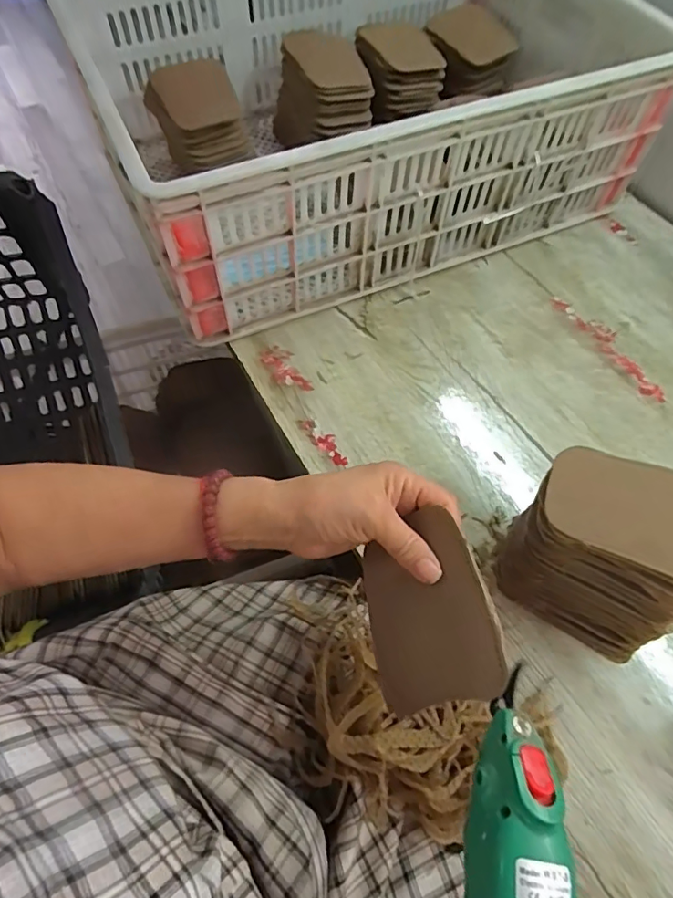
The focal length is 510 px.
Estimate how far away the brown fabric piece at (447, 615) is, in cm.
31.4
